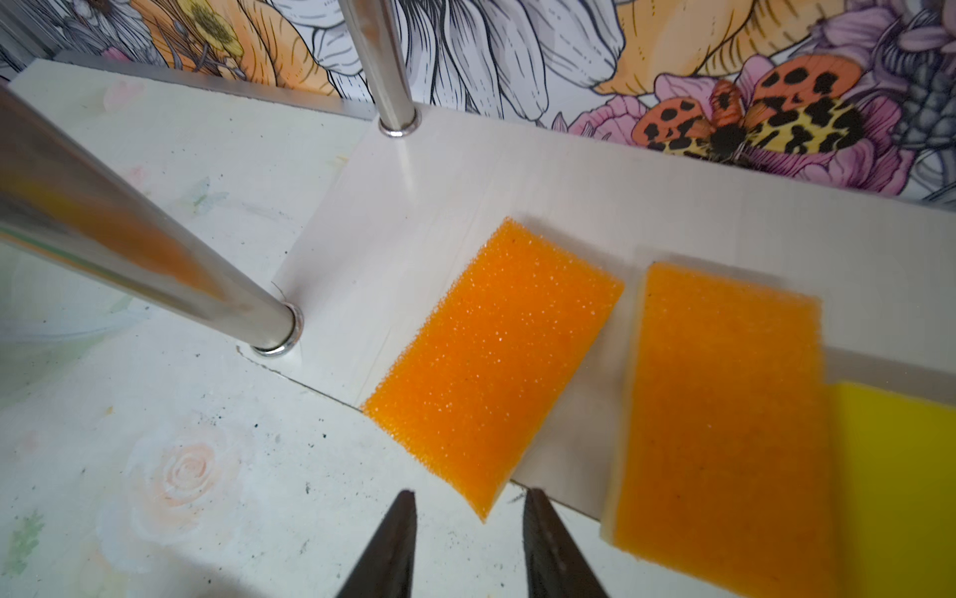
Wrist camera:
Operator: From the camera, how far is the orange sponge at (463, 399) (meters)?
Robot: Approximately 0.144 m.
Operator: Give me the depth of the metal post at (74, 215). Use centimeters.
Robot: Approximately 9.4 cm.
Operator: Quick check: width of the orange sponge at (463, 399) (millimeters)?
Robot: Approximately 66 mm.
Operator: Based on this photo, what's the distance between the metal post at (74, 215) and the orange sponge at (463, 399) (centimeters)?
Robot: Approximately 13.4 cm.
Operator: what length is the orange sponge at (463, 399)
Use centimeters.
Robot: Approximately 11.2 cm.
